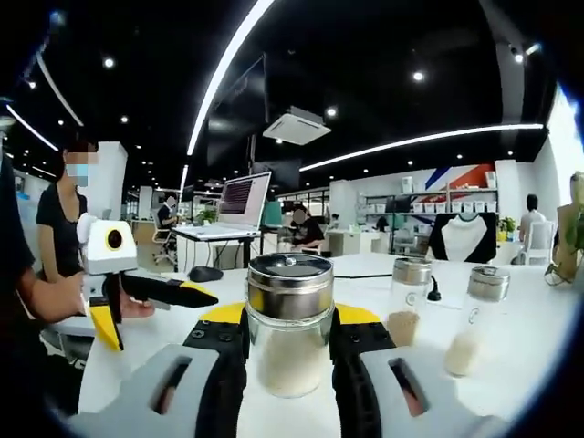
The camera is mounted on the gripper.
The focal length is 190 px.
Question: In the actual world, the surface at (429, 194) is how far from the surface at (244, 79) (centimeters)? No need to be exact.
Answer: 504 centimeters

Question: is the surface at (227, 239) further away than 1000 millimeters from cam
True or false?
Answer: false

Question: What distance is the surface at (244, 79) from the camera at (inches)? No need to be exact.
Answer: 27 inches

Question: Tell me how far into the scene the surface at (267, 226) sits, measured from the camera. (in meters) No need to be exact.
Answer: 1.95 meters

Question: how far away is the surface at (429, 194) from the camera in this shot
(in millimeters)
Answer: 4004 millimeters

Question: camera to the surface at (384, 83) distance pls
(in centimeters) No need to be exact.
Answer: 208 centimeters

